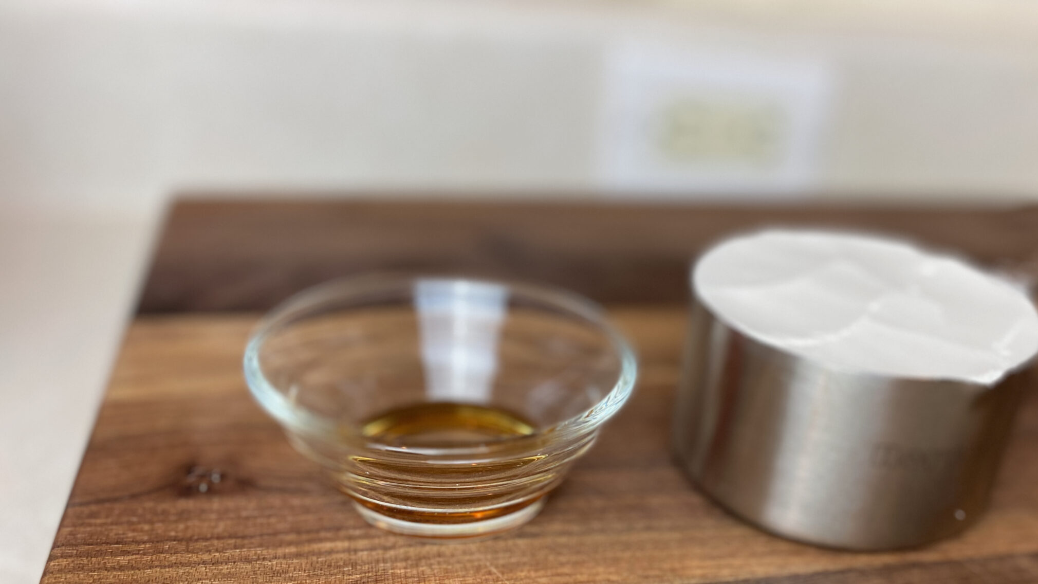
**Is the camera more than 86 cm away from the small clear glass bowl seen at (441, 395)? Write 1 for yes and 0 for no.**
0

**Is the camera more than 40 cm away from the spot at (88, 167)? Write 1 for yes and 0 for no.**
1

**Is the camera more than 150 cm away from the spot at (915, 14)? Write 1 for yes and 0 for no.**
0

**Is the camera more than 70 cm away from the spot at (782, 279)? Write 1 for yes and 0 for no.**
0

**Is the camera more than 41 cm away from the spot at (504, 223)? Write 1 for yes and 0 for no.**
1

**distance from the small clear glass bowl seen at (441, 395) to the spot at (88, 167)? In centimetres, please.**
About 19.8 cm, straight-line.

